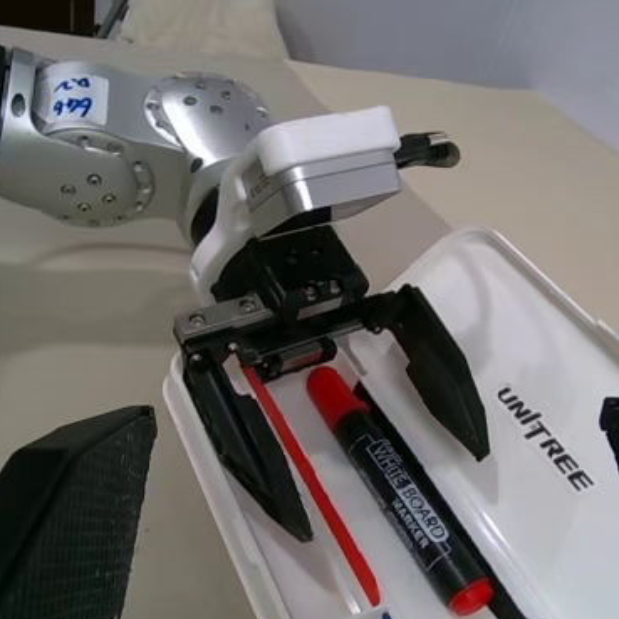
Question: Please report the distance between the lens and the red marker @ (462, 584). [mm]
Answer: Roughly 239mm.

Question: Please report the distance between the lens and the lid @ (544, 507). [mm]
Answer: Roughly 266mm.

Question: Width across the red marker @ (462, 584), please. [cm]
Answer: Roughly 1.7cm.

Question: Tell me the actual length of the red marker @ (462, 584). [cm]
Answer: Roughly 11.7cm.

